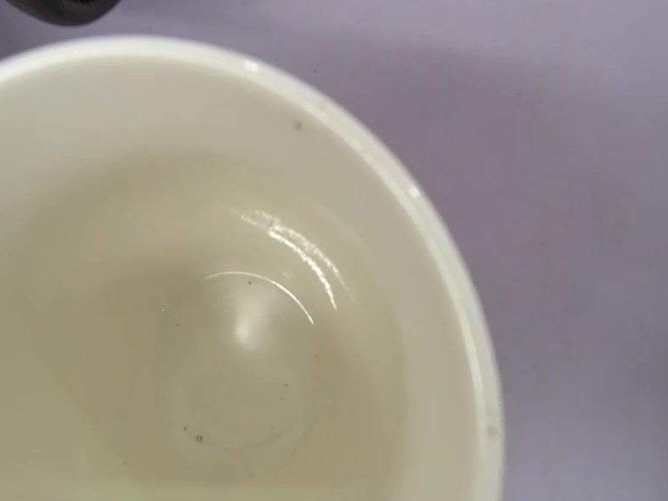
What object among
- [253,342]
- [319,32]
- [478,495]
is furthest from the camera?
[319,32]

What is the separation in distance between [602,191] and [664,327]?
0.038 m

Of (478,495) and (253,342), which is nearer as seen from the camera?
(478,495)

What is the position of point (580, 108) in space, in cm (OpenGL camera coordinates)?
(6.5, 3.5, -16.9)

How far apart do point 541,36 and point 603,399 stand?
9.4 cm

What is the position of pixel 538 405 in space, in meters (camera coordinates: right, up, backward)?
(0.055, -0.040, -0.161)

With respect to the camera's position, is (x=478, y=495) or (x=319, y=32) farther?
(x=319, y=32)

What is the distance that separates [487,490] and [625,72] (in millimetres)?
144

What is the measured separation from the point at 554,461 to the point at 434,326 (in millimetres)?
114

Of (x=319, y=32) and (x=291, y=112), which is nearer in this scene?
(x=291, y=112)

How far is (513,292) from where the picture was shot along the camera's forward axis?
0.537 ft

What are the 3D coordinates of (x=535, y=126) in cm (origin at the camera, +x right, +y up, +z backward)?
(5.4, 3.1, -16.8)

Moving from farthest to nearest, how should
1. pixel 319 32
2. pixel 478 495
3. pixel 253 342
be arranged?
pixel 319 32
pixel 253 342
pixel 478 495

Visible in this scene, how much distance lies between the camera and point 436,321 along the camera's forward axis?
65mm

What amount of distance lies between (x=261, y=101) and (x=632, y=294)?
134mm

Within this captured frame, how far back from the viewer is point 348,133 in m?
0.062

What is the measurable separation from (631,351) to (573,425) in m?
0.024

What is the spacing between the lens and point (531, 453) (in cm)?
16.0

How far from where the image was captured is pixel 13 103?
6.5 cm

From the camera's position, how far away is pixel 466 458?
6.1 centimetres

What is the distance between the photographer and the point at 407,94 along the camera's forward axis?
6.62 inches

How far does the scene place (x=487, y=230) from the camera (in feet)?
0.542

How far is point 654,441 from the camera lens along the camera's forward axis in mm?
160
